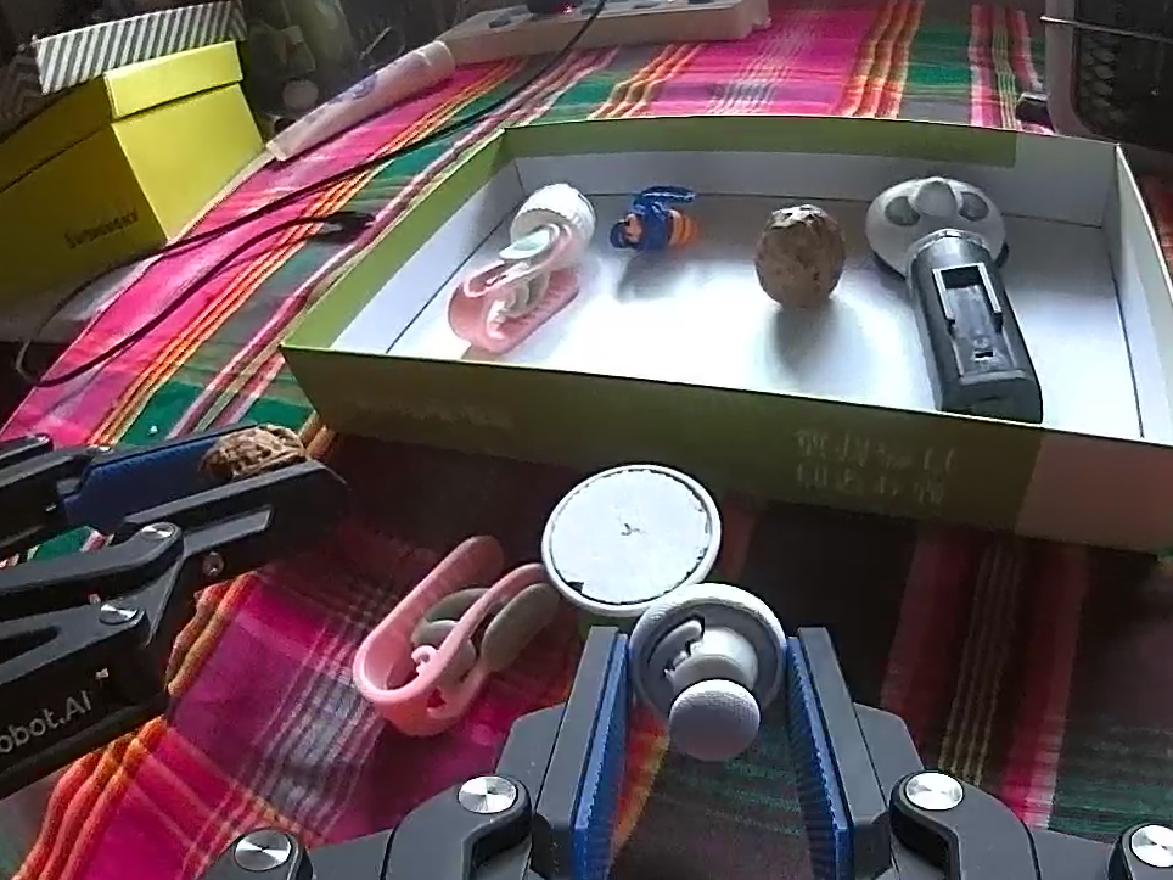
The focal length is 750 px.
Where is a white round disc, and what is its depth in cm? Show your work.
Position in the image: (632, 534)
Edges: (550, 582), (708, 494)
Apparent size = sqrt((708 - 550)**2 + (582 - 494)**2) = 181 px
True size ~ 3.4 cm
Depth = focal length * true size / apparent size = 750 * 3.4 / 181 = 14.1 cm
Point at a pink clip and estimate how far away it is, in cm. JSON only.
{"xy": [449, 650], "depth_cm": 14.5}
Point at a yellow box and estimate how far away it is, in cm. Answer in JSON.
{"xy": [108, 169], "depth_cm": 34.7}
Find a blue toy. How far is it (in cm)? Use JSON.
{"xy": [652, 220], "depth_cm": 24.7}
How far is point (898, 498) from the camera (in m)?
0.161
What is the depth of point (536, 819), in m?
0.076
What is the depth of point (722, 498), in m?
0.178
